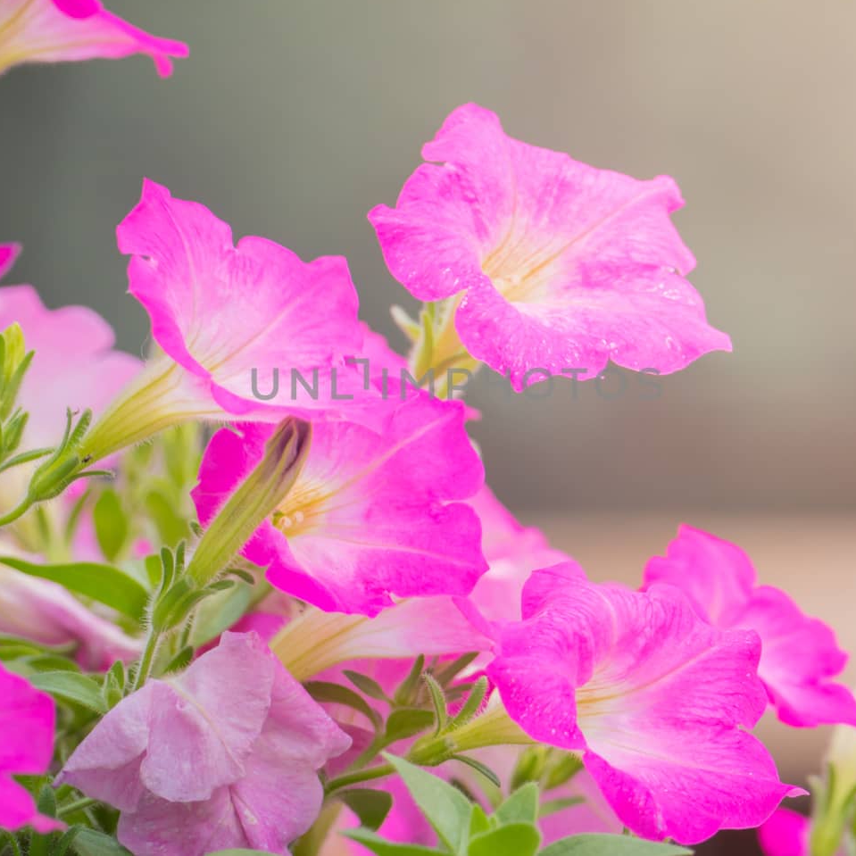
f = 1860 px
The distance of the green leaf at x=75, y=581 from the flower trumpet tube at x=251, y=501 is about 52 mm.
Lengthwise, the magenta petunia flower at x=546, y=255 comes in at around 62 mm.
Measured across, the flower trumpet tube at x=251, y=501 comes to 6 mm.
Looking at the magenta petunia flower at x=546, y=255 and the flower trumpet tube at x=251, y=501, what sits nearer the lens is the flower trumpet tube.
